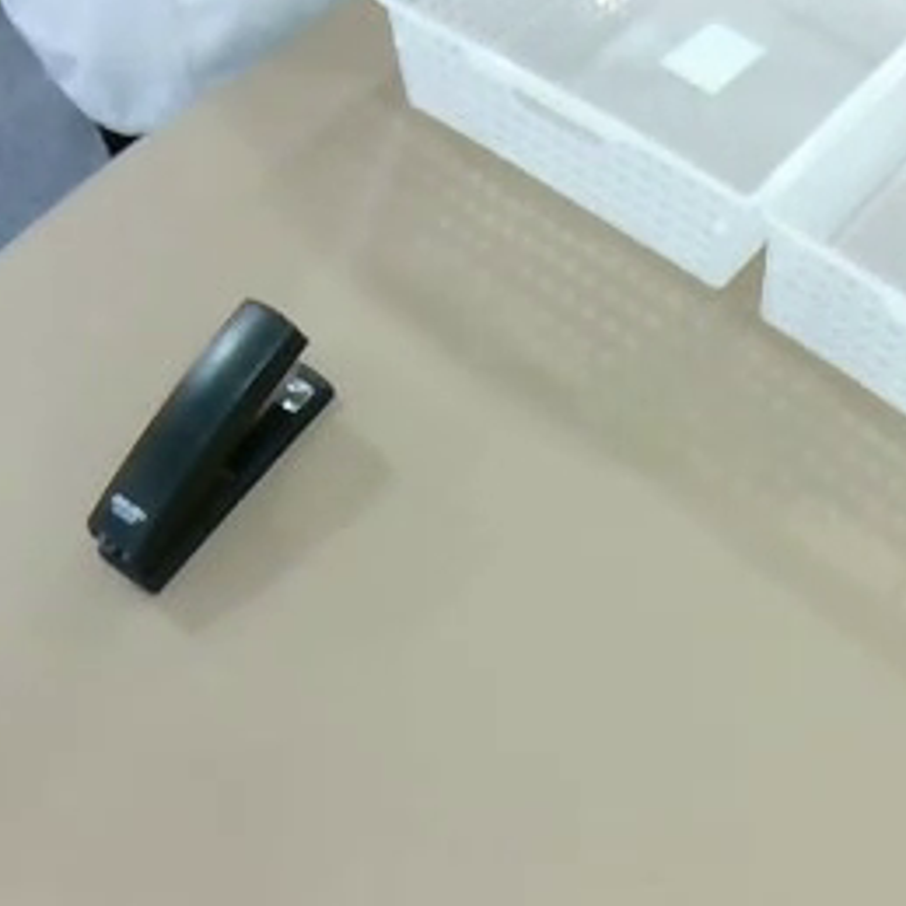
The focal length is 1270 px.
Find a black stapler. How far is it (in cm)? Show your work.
Position in the image: (246, 393)
Opposite edges: (106, 554), (302, 335)
Span in pixels = √((302 - 106)² + (554 - 335)²) = 294 px
Real span ≈ 11.6 cm
Depth = focal length · real span / span in pixels = 1270 · 11.6 / 294 = 50.1 cm
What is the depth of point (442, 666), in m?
0.494
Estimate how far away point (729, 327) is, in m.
0.559
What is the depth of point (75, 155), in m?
1.819
